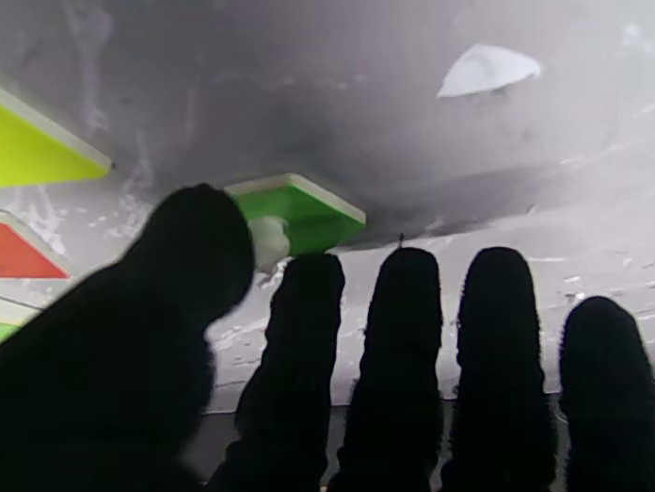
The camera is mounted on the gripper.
**Question:** Is distance camera to the point at <22, 152> smaller than 0.2 meters?
[A] No [B] Yes
**Answer:** B

**Question:** How much distance separates the camera from the point at <59, 10>?
[A] 0.302 meters [B] 0.077 meters [C] 0.600 meters [D] 0.153 meters
**Answer:** B

**Question:** distance from camera to the point at <342, 104>?
[A] 0.059 meters [B] 0.037 meters [C] 0.096 meters [D] 0.156 meters
**Answer:** C

**Question:** If I'm looking through this camera, how far away is the point at <622, 0>?
[A] 0.076 meters [B] 0.619 meters [C] 0.153 meters [D] 0.308 meters
**Answer:** A

**Question:** Give me the depth of the point at <1, 315>.
[A] 0.119 meters [B] 0.203 meters [C] 0.070 meters
**Answer:** B

**Question:** camera to the point at <610, 157> distance pls
[A] 0.367 meters [B] 0.113 meters [C] 0.204 meters
**Answer:** B

